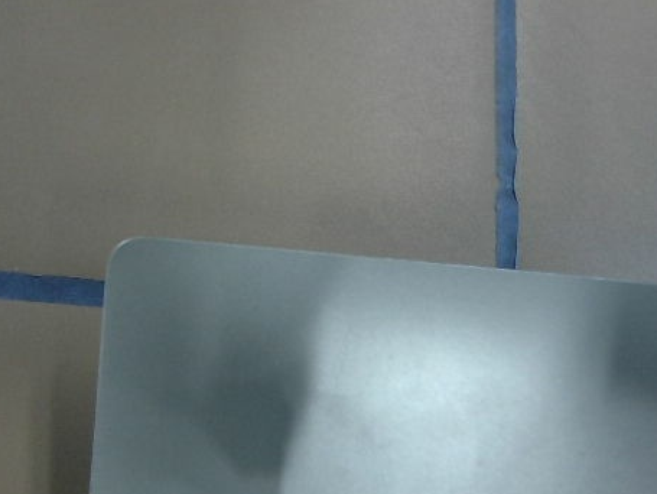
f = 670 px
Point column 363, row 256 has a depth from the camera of 27 cm.
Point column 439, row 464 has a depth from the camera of 24 cm.
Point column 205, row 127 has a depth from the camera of 27 cm.
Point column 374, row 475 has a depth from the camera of 24 cm.
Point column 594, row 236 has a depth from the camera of 29 cm.
